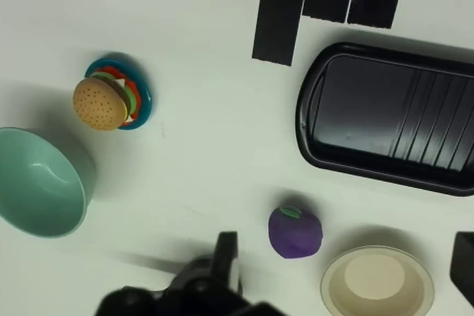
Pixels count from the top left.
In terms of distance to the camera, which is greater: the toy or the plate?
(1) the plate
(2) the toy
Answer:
1
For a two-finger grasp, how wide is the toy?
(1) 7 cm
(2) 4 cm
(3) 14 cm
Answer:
1
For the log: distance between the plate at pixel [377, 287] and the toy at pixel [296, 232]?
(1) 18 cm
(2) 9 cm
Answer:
1
